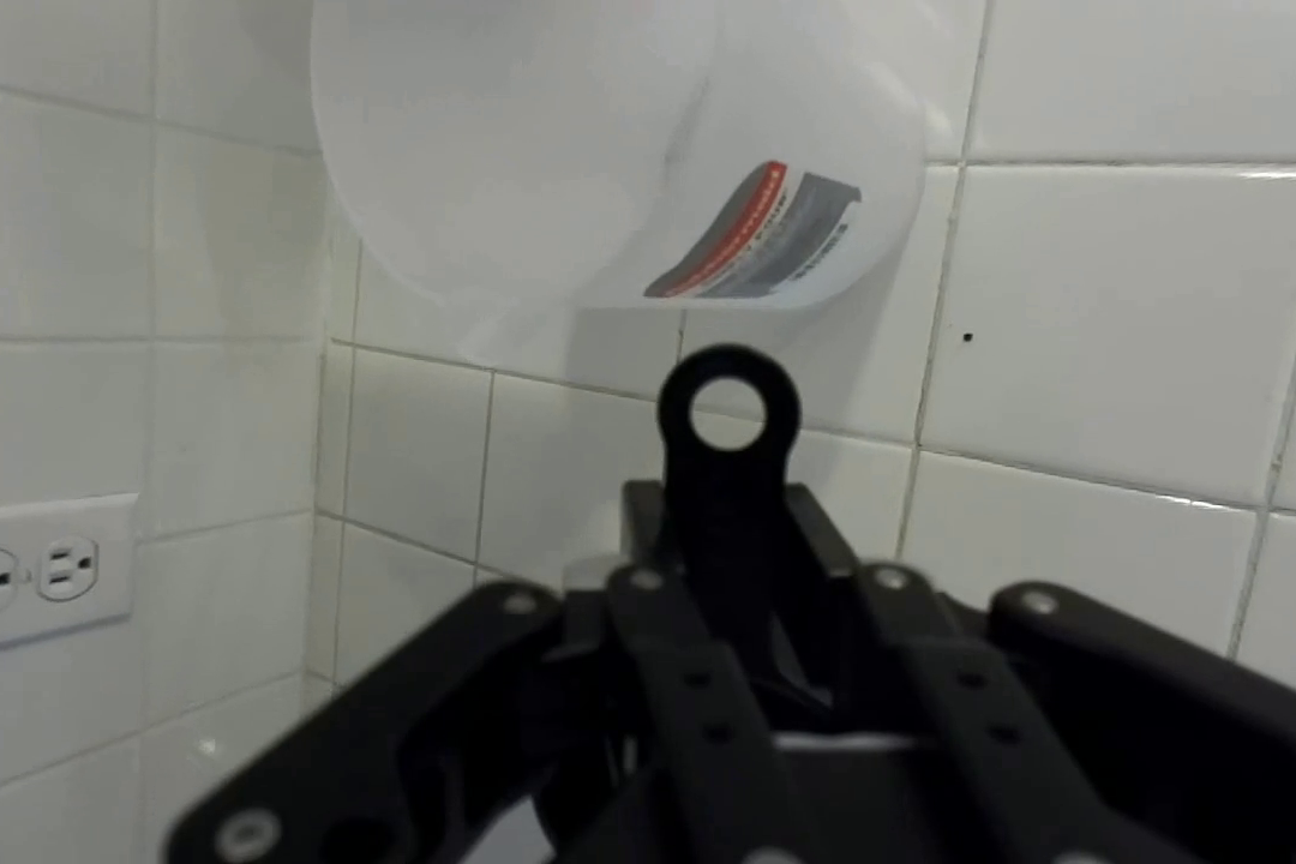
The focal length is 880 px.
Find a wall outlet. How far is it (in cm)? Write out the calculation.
Position in the image: (9, 574)
Endpoints: (2, 507), (17, 641)
Apparent span = √((17 - 2)² + (641 - 507)²) = 135 px
Real span ≈ 6.9 cm
Distance from the camera = focal length · real span / apparent span = 880 · 6.9 / 135 = 45.0 cm
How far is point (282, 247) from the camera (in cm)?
53.1
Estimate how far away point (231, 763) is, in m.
0.563
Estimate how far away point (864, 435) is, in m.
0.372
